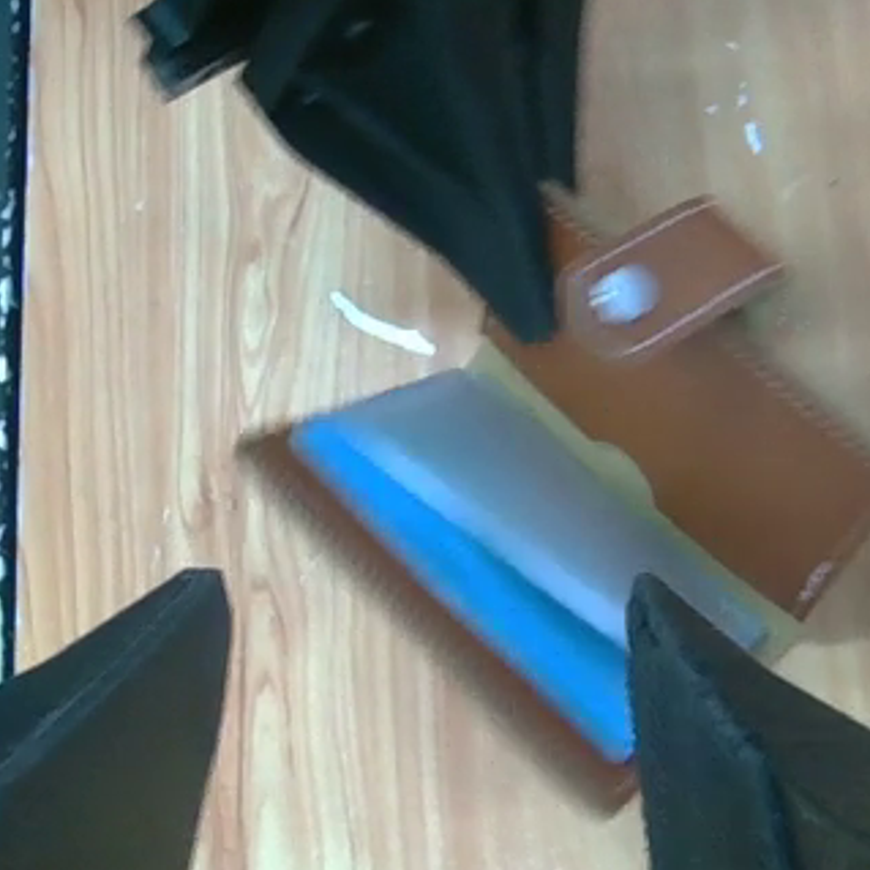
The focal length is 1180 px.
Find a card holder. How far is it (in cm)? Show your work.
Position in the image: (604, 456)
Endpoints: (485, 330), (775, 657)
Apparent size = √((775 − 485)² + (657 − 330)²) = 437 px
Physical size ≈ 10.0 cm
Distance from the camera = focal length × physical size / apparent size = 1180 × 10.0 / 437 = 27.0 cm
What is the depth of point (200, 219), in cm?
33.4
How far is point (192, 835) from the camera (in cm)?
13.3
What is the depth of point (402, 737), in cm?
28.9
